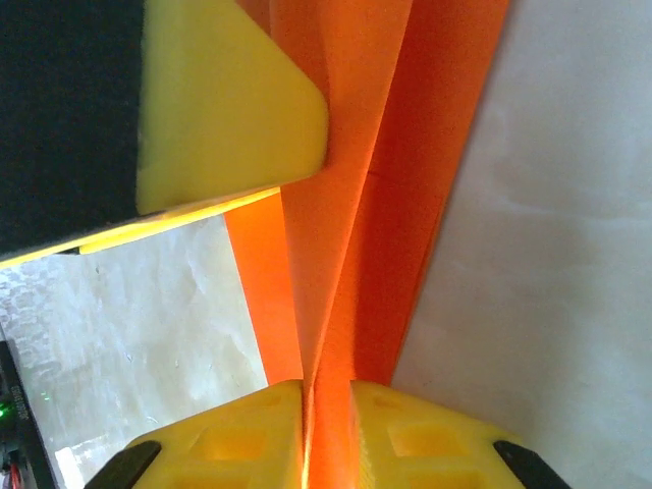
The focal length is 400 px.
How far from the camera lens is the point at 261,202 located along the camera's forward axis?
0.383 feet

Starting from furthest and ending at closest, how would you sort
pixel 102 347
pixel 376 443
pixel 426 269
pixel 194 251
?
1. pixel 102 347
2. pixel 194 251
3. pixel 426 269
4. pixel 376 443

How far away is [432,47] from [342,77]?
0.02 metres

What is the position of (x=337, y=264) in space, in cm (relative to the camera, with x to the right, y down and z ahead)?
(0.3, 0.3, 9.0)

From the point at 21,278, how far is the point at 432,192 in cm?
40.1

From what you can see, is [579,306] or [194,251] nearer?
[579,306]

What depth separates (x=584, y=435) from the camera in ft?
0.22

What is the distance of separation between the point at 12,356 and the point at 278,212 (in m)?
0.44

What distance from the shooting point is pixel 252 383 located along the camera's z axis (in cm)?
12.7

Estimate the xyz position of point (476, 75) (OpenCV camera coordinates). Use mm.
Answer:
(28, -32, 74)

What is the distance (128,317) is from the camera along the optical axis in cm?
19.2

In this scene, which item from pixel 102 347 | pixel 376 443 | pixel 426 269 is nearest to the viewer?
pixel 376 443

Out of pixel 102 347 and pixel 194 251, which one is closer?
pixel 194 251

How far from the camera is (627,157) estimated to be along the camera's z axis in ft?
0.20

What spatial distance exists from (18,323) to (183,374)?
1.040 feet

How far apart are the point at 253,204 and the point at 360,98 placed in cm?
5.0

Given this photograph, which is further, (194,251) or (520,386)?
(194,251)

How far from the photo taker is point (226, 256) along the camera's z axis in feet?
0.44

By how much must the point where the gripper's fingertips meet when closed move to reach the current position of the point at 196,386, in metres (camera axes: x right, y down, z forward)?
(-0.050, 0.017, 0.058)

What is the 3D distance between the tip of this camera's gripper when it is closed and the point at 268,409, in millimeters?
22

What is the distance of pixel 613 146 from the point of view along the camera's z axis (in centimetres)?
6.1

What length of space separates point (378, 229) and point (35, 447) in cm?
39.4

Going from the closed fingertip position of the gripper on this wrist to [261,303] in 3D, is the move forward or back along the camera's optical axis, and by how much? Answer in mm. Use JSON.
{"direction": "forward", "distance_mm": 26}

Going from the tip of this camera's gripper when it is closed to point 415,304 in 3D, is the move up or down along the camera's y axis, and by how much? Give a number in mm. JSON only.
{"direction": "up", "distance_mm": 23}

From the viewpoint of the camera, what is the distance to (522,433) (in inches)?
2.85

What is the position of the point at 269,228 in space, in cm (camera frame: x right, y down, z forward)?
(-1.6, -0.6, 11.5)

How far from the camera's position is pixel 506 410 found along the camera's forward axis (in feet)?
0.24
